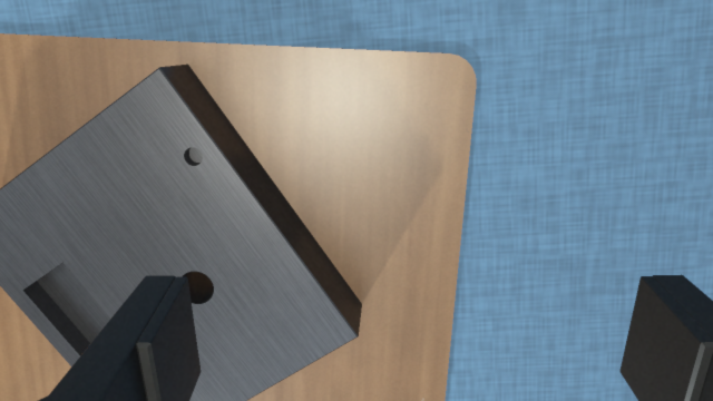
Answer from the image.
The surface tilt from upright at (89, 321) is 90°.
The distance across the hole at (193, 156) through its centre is 0.7 cm.
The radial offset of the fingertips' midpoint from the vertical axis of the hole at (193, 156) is 7.9 cm.
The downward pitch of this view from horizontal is 74°.
